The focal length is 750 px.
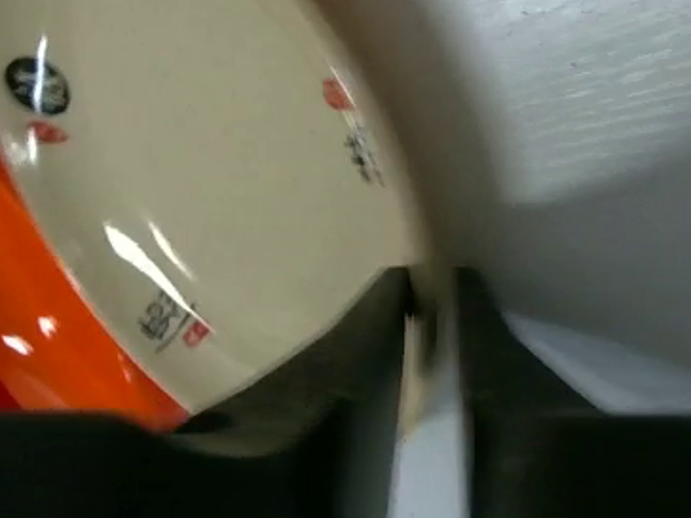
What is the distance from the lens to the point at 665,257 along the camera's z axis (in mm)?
114

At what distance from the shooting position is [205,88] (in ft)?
0.561

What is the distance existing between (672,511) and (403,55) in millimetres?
111

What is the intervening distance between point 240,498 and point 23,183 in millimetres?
207

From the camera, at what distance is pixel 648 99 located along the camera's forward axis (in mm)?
103

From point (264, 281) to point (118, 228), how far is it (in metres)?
0.057

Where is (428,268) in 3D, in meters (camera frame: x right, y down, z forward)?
(0.016, 0.002, 0.143)

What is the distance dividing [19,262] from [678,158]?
0.927 feet

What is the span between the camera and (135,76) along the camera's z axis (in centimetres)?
18.9

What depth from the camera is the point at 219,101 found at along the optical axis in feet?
0.559

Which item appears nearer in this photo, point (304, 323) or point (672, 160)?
point (672, 160)

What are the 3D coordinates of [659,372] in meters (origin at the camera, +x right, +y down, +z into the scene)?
(0.055, 0.020, 0.126)

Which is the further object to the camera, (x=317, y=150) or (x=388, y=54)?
(x=317, y=150)

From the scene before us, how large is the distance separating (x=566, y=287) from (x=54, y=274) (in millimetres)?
232

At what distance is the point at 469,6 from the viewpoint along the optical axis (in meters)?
0.116

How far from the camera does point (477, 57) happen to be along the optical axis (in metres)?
0.120

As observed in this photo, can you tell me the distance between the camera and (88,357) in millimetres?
322

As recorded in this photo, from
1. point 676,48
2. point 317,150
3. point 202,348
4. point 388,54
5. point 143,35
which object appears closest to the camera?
point 676,48

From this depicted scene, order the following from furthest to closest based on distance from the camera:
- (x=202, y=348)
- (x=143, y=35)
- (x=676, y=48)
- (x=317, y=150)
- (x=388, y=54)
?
(x=202, y=348) → (x=143, y=35) → (x=317, y=150) → (x=388, y=54) → (x=676, y=48)

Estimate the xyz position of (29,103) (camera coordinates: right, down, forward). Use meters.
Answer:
(-0.086, -0.044, 0.217)

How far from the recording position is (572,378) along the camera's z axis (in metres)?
0.142

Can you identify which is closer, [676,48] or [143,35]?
[676,48]
